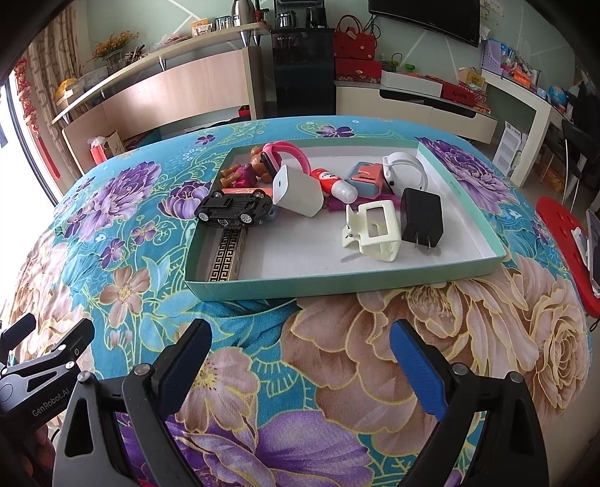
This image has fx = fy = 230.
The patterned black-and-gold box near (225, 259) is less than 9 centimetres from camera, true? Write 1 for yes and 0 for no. 0
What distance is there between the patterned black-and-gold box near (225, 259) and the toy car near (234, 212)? Roughly 4.1 centimetres.
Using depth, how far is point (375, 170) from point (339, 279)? Roughly 15.3 centimetres.
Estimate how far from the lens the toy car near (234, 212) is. Roughly 18.9 centimetres.
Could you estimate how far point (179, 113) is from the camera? Roughly 117.6 centimetres.
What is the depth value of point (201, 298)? Roughly 17.7 centimetres.
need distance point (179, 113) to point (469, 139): Roughly 215.4 centimetres.
